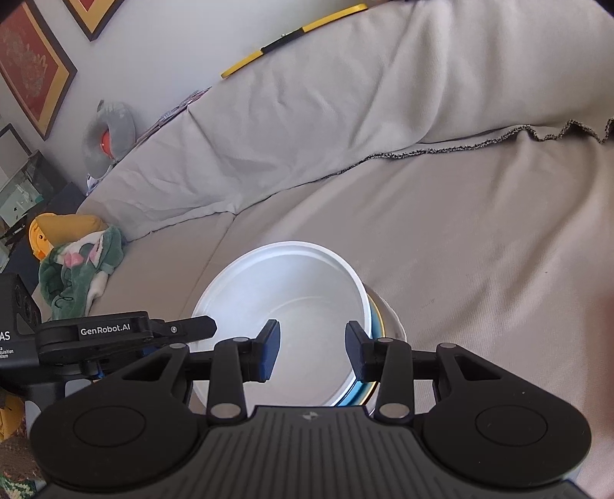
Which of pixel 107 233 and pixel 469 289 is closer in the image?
pixel 469 289

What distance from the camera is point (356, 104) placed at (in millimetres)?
463

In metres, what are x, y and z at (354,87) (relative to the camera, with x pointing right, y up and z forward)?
(0.079, 0.304, 0.442)

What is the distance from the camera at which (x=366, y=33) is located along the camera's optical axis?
1.200 ft

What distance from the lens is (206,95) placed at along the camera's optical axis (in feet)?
1.773

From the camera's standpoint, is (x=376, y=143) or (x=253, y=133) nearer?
(x=376, y=143)

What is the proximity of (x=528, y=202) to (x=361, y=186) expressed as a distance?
27.1 cm

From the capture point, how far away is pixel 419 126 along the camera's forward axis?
44.8 cm

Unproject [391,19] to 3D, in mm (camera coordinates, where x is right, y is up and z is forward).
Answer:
(133, 392, 335)

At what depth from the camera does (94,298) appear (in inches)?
30.48

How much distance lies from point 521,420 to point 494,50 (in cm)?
51.8

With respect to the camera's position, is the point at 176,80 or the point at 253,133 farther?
the point at 176,80

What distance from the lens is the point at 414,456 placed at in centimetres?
4.2

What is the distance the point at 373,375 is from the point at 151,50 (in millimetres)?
1072

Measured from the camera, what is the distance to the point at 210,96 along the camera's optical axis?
53.8 cm

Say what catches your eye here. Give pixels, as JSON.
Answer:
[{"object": "white bowl", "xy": [284, 307]}]

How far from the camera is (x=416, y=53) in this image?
14.09 inches

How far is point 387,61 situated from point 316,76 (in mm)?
132
